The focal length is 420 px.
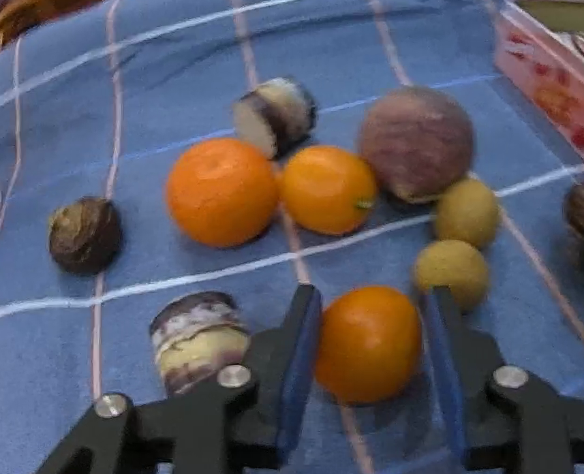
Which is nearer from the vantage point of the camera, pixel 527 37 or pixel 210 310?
pixel 210 310

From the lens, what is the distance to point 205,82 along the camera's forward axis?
0.809ft

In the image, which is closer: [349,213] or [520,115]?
[349,213]

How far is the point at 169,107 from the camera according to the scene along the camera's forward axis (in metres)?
0.243

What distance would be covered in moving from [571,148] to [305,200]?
0.490ft

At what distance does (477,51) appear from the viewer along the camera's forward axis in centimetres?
24.6

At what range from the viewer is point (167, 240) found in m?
0.184

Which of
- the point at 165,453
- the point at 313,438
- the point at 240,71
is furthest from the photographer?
the point at 240,71

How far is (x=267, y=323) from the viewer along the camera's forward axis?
0.503ft

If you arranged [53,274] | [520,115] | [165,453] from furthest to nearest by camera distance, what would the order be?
[520,115] > [53,274] > [165,453]

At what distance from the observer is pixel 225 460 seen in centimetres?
6.4

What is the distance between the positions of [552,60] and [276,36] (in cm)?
17.0

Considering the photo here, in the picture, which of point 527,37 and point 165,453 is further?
point 527,37

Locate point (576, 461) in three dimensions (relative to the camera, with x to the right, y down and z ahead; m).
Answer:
(0.053, 0.048, 0.061)

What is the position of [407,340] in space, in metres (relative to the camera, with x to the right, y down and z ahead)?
(0.032, 0.030, 0.114)

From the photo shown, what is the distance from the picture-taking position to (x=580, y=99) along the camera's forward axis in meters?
0.165

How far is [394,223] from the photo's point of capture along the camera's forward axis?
0.567 feet

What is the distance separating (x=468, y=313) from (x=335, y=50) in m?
0.185

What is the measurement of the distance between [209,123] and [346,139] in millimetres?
81

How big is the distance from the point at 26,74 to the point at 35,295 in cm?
18.3

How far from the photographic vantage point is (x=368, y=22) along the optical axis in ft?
0.809

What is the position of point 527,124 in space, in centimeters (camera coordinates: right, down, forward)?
(13.0, -6.2, 20.0)

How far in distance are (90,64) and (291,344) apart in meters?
0.253
